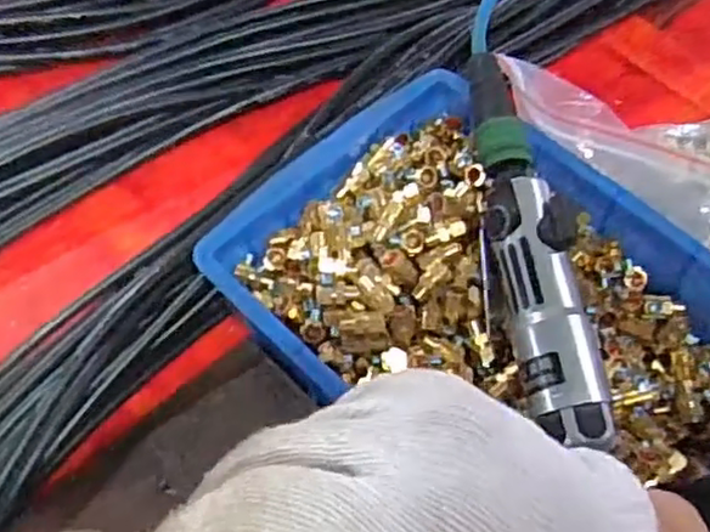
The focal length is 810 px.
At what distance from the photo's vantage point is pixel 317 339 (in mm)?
447

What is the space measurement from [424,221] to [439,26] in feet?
0.68

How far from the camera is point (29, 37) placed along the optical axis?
0.66 meters

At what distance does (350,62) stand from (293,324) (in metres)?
0.24

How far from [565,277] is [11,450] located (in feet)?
1.04

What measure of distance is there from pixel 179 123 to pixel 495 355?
1.005ft

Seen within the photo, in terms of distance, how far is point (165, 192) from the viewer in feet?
1.90

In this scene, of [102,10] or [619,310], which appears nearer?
[619,310]

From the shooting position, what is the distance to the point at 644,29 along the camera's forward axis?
2.098ft

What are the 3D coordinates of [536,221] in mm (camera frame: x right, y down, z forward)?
(96, -23, 422)

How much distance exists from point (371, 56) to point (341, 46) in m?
0.03

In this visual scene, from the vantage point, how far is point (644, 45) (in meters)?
0.63

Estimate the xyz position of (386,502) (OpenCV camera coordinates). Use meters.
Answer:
(0.007, 0.051, 0.174)

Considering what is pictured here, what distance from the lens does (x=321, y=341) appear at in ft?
1.46

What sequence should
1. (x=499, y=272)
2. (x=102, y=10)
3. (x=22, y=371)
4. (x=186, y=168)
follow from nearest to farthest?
1. (x=499, y=272)
2. (x=22, y=371)
3. (x=186, y=168)
4. (x=102, y=10)

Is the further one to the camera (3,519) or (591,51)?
(591,51)

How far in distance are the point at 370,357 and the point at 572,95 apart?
21.8cm

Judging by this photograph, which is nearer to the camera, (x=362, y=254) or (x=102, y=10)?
(x=362, y=254)

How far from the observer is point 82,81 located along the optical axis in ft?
2.10

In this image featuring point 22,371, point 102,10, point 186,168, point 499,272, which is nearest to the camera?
point 499,272

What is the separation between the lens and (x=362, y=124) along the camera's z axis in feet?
1.63

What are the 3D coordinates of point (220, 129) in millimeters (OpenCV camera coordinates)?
(-98, -101, 602)

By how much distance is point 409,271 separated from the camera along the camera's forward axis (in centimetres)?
44.5
